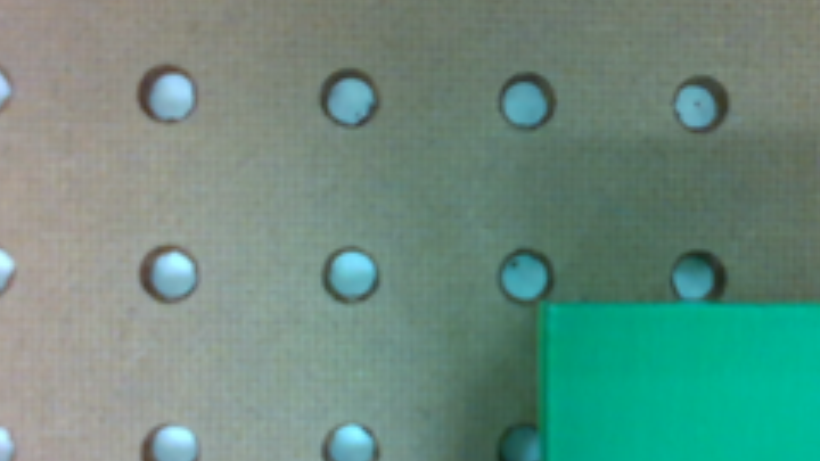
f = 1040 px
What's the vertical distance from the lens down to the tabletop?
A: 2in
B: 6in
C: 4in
B
